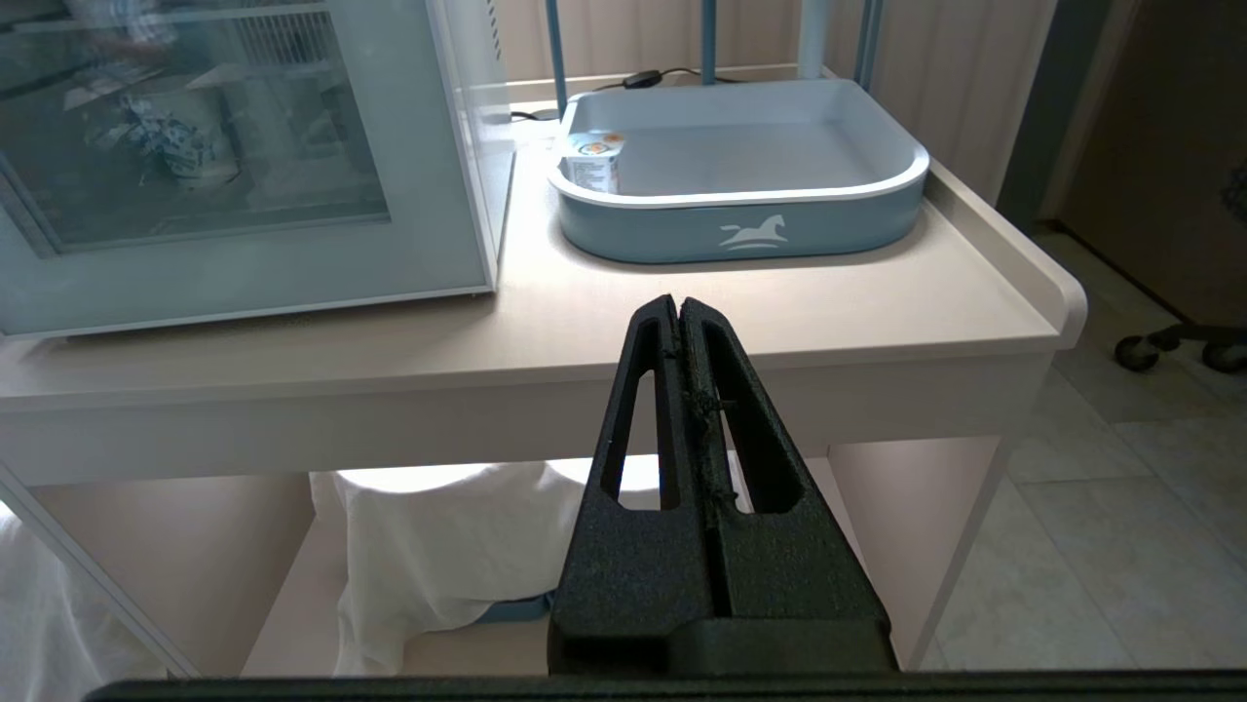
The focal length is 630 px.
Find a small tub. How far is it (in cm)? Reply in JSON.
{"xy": [773, 169], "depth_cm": 69.5}
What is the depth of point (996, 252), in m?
0.495
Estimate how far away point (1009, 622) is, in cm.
117.8
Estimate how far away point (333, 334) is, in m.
0.481
